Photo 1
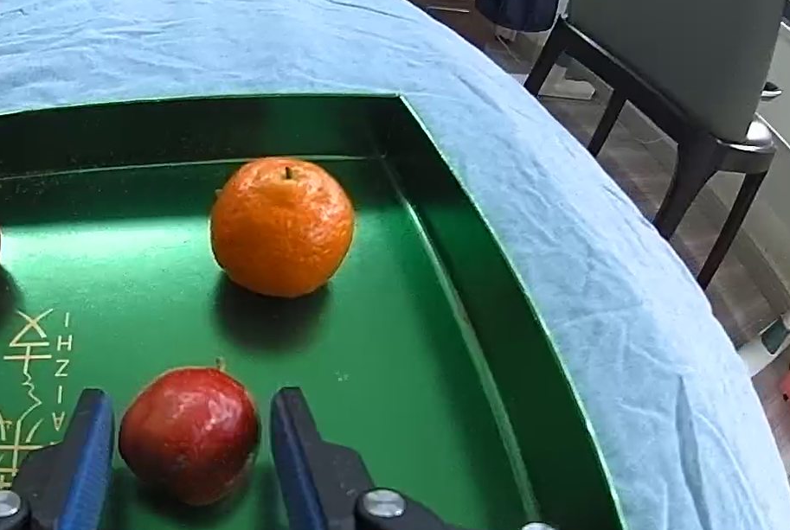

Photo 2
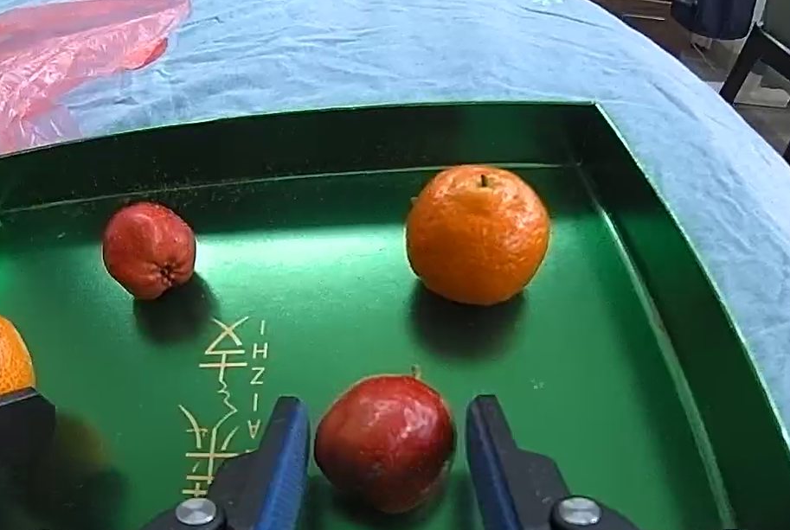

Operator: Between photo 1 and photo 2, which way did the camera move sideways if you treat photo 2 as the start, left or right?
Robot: Right
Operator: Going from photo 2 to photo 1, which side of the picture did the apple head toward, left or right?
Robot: Left
